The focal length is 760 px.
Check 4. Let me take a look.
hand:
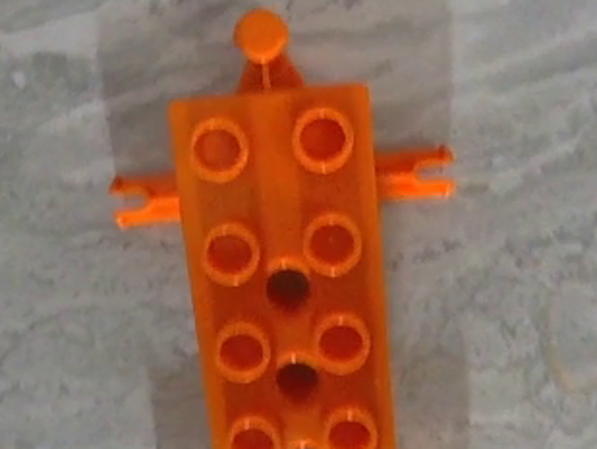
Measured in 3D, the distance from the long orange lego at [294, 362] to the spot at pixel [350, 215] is 1.1 in.
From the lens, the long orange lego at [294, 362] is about 5.1 in away.
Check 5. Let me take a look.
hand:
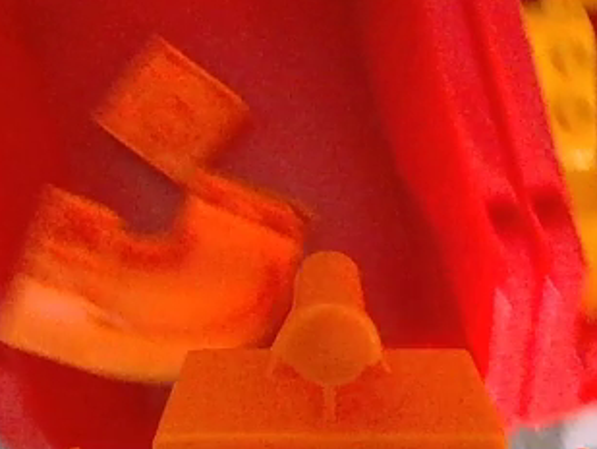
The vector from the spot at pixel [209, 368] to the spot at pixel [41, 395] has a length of 3.8 in.
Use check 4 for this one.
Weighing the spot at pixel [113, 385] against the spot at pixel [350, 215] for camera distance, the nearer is the spot at pixel [350, 215].
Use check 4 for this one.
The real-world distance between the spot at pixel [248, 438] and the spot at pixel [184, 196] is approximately 1.6 in.
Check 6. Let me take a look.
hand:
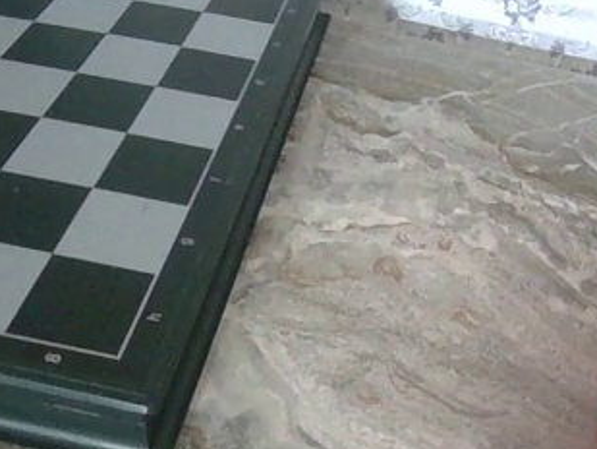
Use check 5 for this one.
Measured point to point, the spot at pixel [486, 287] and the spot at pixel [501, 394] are 1.4 in apart.
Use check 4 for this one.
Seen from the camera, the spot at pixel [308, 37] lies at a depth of 5.4 in.
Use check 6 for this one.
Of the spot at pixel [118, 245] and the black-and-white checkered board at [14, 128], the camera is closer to the spot at pixel [118, 245].
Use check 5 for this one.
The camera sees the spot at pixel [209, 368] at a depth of 3.1 in.
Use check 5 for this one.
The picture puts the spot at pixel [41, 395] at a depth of 6.4 in.
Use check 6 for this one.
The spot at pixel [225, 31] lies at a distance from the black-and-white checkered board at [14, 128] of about 5.1 in.
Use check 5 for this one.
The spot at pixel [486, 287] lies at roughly 6.7 in from the camera.
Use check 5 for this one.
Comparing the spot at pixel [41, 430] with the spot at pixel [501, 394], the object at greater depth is the spot at pixel [501, 394].
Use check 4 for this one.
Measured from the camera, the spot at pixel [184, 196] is 4.8 in away.
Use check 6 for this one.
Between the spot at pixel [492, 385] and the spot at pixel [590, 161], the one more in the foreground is the spot at pixel [492, 385].
